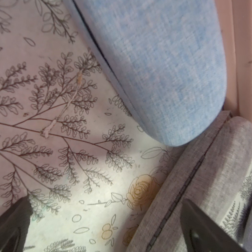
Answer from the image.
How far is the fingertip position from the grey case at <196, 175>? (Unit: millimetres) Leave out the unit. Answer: 65
